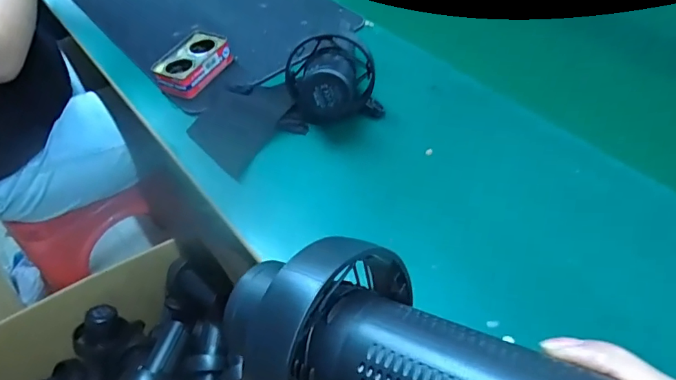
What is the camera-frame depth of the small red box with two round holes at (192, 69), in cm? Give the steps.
Edge pixels: (162, 90), (225, 37)
True span across the view: about 10.8 cm
Apparent span = sqrt((225 - 162)^2 + (90 - 37)^2) = 82 px
Focal length: about 460 px
Distance = focal length * true span / apparent span = 460 * 10.8 / 82 = 60.6 cm
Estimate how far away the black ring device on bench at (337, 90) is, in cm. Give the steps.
Edge pixels: (283, 115), (384, 115)
True span across the view: about 11.2 cm
Apparent span = 384 - 283 = 101 px
Distance = focal length * true span / apparent span = 460 * 11.2 / 101 = 51.0 cm
